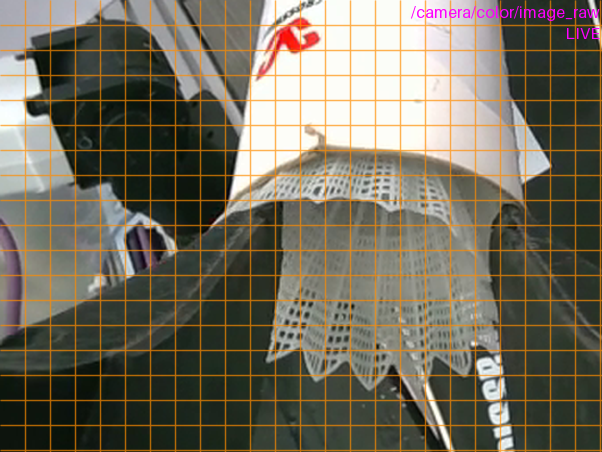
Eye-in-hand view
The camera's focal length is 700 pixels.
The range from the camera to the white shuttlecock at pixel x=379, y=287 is 6.5in.
